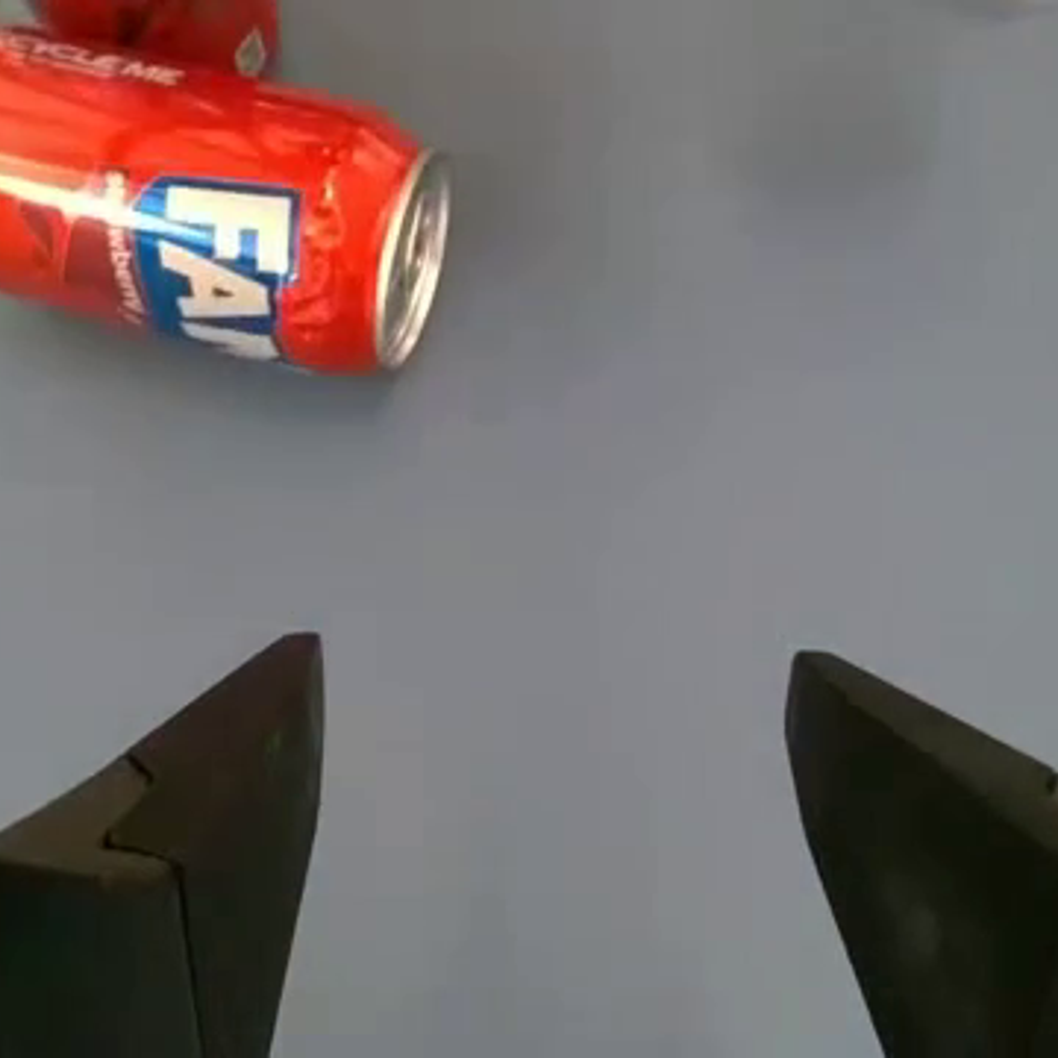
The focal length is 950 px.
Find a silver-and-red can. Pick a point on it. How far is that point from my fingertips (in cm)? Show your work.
Where the fingertips would meet: pixel (566, 694), depth ≈ 10.9 cm
Silver-and-red can: pixel (180, 201), depth ≈ 20.6 cm
Ahead = object depth - fingertip depth = 20.6 - 10.9 = 9.7 cm
Right of the fingertips ≈ -7.4 cm
Down from the fingertips ≈ -9.1 cm
Distance = √(ahead² + right² + down²) = √(9.7² + (-7.4)² + (-9.1)²) = 15.2 cm
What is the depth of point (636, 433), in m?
0.26
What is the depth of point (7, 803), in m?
0.24
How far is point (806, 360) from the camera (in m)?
0.27
